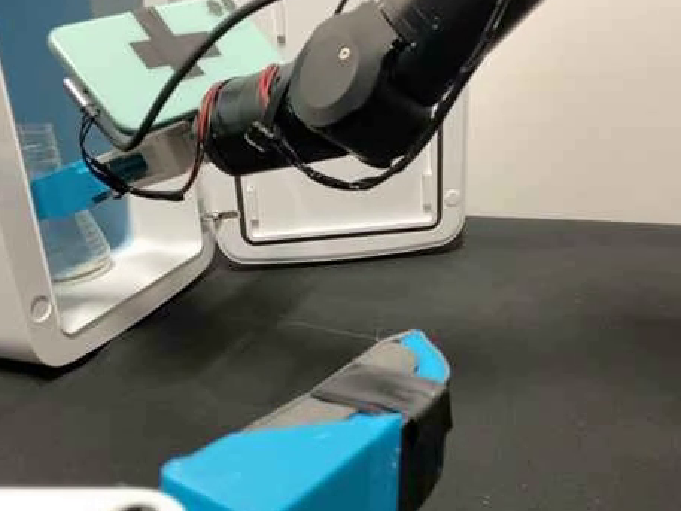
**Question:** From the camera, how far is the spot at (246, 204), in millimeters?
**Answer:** Maybe 641 mm.

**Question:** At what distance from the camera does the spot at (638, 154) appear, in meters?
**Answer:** The depth is 0.732 m.

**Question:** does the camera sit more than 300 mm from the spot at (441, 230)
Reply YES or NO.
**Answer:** YES

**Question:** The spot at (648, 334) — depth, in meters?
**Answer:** 0.461 m, roughly.

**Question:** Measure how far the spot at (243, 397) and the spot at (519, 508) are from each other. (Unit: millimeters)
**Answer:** About 176 mm apart.

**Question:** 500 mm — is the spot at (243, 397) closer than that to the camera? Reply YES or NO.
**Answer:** YES

